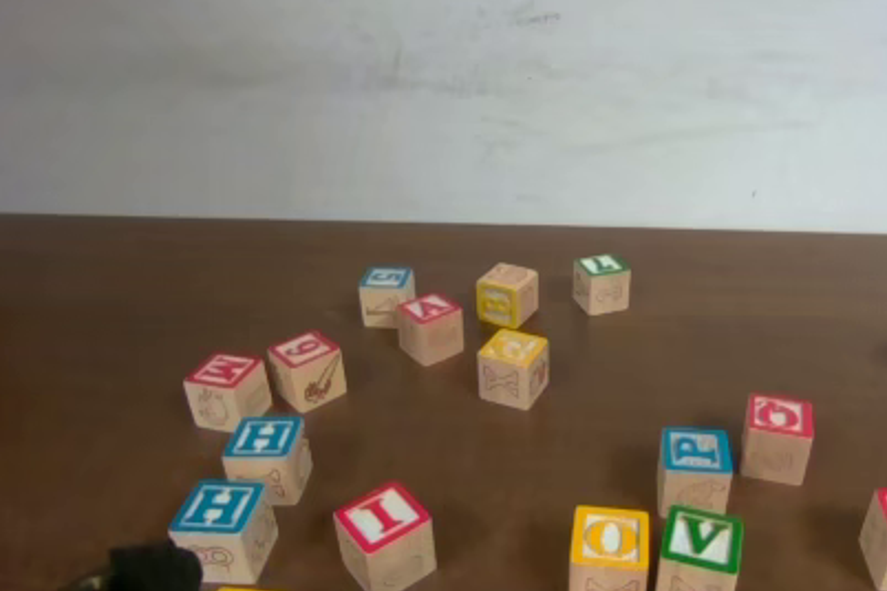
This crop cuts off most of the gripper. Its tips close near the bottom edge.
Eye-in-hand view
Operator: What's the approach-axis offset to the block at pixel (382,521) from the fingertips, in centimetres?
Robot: 15.1 cm.
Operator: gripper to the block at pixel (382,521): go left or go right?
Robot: Left for the block at pixel (382,521).
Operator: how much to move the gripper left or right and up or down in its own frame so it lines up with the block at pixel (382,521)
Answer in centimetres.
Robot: Shift 6.8 cm left and 12.6 cm down.
